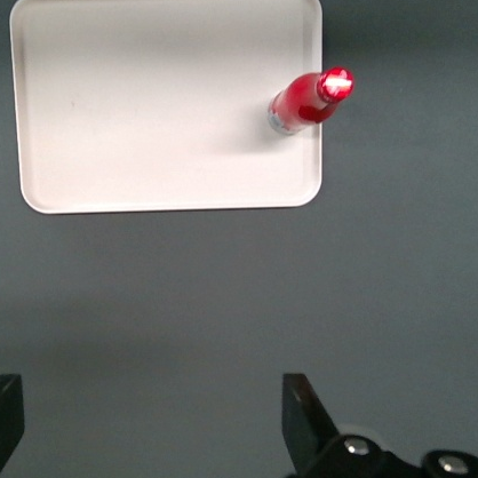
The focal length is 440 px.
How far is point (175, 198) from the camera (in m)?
0.564
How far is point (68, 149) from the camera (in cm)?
55.6
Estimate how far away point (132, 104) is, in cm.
54.9
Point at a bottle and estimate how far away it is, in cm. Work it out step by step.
Pixel: (308, 100)
Edge pixels: (297, 77), (325, 119)
Apparent size = √((325 − 297)² + (119 − 77)²) = 50 px
Real size ≈ 4.9 cm
Depth = focal length × real size / apparent size = 440 × 4.9 / 50 = 43.1 cm
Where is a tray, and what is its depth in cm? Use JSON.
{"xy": [148, 104], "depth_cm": 54.9}
